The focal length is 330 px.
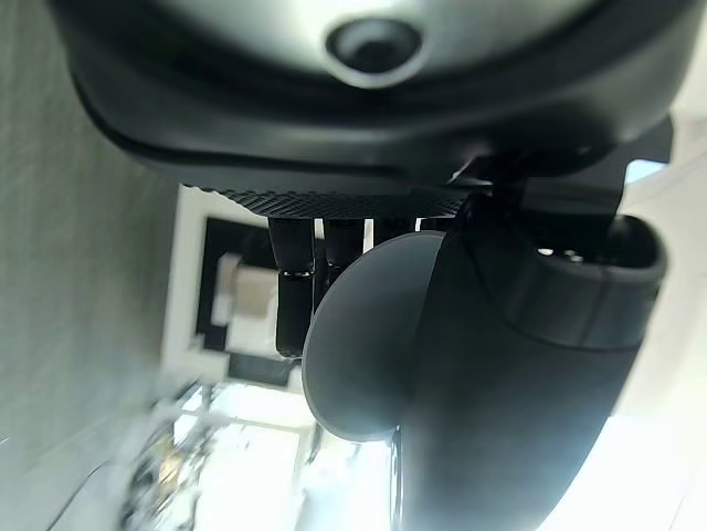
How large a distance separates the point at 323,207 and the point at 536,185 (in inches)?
2.41

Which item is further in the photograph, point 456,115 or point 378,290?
point 378,290

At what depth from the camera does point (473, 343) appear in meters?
0.07

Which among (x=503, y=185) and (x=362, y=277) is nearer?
(x=503, y=185)

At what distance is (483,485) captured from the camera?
0.251 feet

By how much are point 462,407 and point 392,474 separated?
0.143 feet

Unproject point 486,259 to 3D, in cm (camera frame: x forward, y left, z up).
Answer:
(6.2, -2.2, 0.4)

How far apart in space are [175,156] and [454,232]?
53mm

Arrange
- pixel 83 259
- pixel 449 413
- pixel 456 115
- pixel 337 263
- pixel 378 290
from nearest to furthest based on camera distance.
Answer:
pixel 456 115 < pixel 449 413 < pixel 378 290 < pixel 337 263 < pixel 83 259

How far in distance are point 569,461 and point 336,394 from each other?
72mm

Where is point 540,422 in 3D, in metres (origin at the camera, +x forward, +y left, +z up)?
(0.068, -0.034, -0.029)

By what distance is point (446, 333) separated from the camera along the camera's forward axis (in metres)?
0.07

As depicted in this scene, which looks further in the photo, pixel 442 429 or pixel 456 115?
pixel 442 429

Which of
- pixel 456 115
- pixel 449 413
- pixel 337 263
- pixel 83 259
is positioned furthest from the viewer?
pixel 83 259

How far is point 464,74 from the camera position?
1.88 inches

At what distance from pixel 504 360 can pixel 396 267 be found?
5.7 centimetres

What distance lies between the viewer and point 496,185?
0.06 m

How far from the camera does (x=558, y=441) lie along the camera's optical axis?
69 mm

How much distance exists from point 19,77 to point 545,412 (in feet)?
3.51

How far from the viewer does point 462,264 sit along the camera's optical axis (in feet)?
0.22

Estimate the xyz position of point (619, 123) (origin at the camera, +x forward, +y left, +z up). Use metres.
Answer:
(0.050, -0.037, 0.023)

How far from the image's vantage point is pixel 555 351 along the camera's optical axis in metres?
0.06

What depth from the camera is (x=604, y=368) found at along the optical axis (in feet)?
0.20
